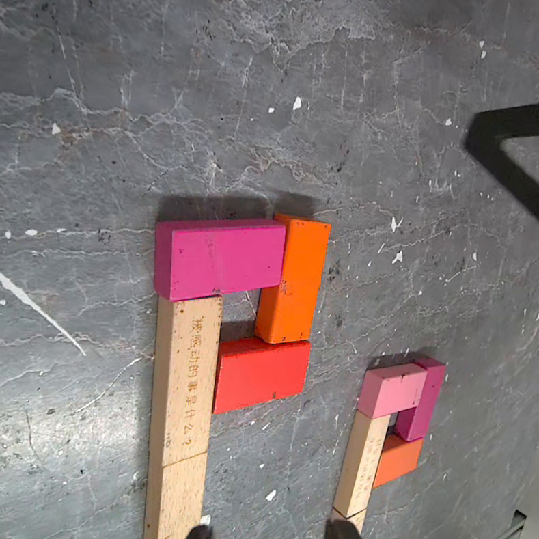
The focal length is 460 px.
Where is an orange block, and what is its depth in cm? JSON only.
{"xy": [292, 281], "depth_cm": 23.0}
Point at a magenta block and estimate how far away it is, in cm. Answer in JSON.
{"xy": [220, 257], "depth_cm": 19.7}
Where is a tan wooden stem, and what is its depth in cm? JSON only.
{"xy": [182, 401], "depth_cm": 20.6}
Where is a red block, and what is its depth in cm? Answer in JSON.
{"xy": [261, 374], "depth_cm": 23.3}
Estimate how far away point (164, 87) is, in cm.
17.6
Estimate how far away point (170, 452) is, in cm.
20.9
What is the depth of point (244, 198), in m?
0.215
